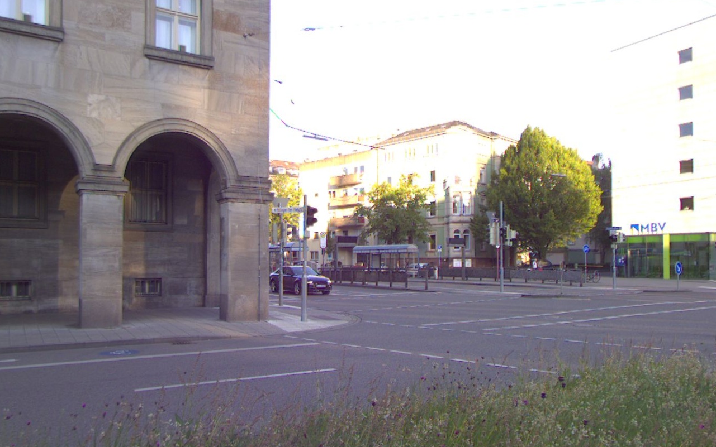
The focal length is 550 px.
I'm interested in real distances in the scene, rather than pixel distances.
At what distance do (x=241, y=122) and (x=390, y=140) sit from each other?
56.6 meters

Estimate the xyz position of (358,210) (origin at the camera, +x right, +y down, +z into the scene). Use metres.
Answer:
(-0.04, -1.41, 64.74)

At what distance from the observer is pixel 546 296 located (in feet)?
74.9

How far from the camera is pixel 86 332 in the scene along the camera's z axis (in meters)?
11.4

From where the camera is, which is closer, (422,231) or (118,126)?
(118,126)

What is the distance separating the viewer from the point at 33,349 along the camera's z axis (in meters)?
10.0

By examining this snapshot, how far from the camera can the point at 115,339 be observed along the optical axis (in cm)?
1122

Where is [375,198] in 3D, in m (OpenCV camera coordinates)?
(1.88, -2.68, 63.69)

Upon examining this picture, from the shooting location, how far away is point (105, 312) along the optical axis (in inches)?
502

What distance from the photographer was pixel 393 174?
7050 cm

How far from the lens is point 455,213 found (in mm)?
63757

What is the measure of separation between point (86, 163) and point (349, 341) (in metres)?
7.40

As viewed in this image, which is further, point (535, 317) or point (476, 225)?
point (476, 225)

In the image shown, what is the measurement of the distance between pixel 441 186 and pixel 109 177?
2162 inches

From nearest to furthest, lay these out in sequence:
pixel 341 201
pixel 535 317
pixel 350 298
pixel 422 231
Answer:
pixel 535 317 → pixel 350 298 → pixel 422 231 → pixel 341 201

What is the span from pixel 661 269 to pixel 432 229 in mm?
24326

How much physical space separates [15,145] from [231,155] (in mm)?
6127

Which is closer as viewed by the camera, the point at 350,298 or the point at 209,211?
the point at 209,211

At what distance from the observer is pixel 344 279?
3589 cm

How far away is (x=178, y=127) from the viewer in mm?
13970

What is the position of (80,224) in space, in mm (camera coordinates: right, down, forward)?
(-6522, 25, 12541)

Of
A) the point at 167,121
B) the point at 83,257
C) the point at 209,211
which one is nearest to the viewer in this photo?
the point at 83,257

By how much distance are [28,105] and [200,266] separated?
711 centimetres
